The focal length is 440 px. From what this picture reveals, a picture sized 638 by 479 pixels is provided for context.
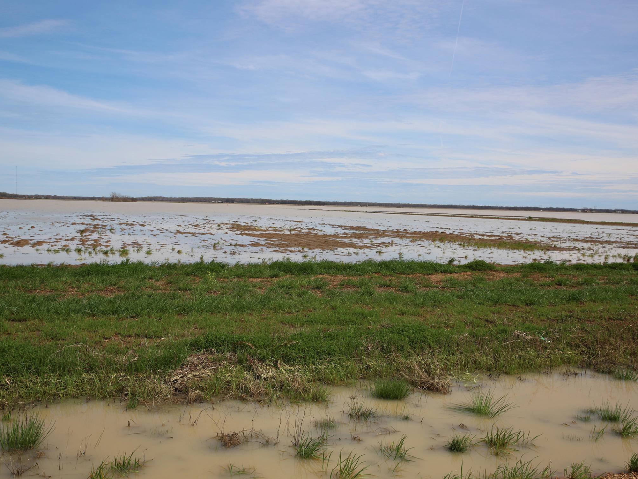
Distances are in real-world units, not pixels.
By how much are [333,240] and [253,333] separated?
73.6 feet

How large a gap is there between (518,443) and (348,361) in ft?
8.72

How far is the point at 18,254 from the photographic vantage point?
18.8m

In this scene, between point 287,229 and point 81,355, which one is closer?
point 81,355

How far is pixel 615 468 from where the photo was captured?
14.7ft

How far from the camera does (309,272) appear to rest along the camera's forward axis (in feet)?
48.1

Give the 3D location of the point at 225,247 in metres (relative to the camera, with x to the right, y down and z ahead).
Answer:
(-5.10, 0.45, 23.86)

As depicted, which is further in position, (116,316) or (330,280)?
(330,280)

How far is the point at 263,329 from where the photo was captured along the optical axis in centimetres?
796

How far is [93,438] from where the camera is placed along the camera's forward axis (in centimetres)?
476

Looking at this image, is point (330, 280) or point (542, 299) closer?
point (542, 299)

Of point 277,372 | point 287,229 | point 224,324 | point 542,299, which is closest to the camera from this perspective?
point 277,372

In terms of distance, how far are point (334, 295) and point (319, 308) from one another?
1410 mm

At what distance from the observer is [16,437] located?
4.41 meters

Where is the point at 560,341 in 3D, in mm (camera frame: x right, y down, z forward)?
(4409, 1866, 8094)

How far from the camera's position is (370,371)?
21.9 feet

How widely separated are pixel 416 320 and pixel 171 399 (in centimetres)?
506

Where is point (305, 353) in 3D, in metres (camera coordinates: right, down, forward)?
(-0.21, 1.78, 6.89)

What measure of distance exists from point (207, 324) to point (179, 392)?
2.28 meters

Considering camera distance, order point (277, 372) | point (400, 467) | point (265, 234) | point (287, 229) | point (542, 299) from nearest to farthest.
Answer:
point (400, 467)
point (277, 372)
point (542, 299)
point (265, 234)
point (287, 229)

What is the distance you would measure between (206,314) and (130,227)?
3105 centimetres

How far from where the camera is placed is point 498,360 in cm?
733

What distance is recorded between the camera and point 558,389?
6.52m
